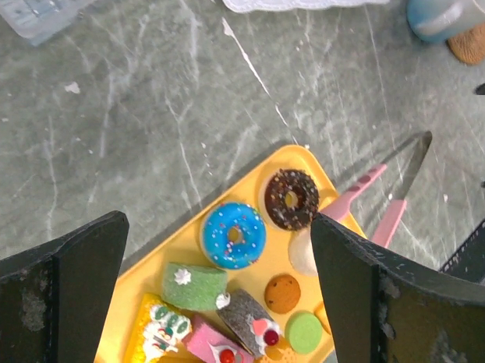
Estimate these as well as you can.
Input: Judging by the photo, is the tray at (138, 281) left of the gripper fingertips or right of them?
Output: Left
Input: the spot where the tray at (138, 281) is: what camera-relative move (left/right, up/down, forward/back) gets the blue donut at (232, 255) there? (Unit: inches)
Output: Left by 3.5 inches, down by 0.9 inches, back by 0.2 inches
